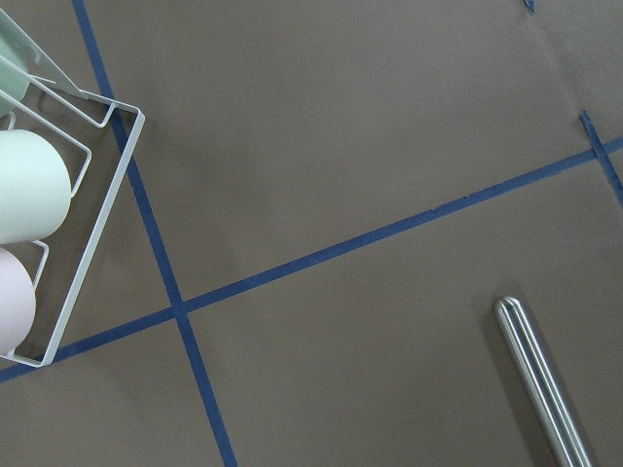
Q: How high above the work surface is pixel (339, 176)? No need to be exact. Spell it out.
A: Zero centimetres.
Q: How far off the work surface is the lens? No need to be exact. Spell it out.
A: Thirty-eight centimetres.
